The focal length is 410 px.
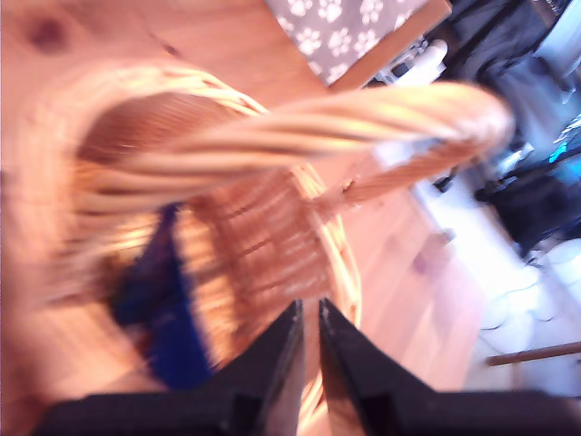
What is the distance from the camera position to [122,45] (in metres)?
0.364

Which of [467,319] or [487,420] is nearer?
[487,420]

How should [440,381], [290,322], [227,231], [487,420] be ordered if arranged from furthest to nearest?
1. [440,381]
2. [227,231]
3. [290,322]
4. [487,420]

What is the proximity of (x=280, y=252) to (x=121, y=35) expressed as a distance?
0.251m

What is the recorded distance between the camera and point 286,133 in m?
0.134

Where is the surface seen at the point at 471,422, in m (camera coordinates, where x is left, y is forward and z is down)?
(-0.022, 0.052, 0.025)

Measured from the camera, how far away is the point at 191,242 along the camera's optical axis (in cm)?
30.6

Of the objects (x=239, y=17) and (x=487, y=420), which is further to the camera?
(x=239, y=17)

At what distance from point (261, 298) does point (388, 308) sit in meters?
0.215

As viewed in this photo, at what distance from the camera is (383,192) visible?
0.727 ft

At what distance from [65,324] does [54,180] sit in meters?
0.057

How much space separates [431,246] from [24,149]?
51.7cm

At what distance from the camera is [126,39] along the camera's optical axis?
37.0 cm

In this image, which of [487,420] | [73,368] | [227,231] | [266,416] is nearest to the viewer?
[487,420]

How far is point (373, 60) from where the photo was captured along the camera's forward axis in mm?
553

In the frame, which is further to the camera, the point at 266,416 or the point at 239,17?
the point at 239,17

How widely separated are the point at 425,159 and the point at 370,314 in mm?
279

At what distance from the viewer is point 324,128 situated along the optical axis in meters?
0.134

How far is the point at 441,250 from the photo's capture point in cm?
59.5

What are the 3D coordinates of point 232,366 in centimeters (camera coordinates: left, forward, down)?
(1.4, 8.9, 3.1)

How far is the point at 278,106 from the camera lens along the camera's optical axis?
48.0 cm

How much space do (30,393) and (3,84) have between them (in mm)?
206

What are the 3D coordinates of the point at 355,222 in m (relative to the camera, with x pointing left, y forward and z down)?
(-0.070, 0.488, 0.000)
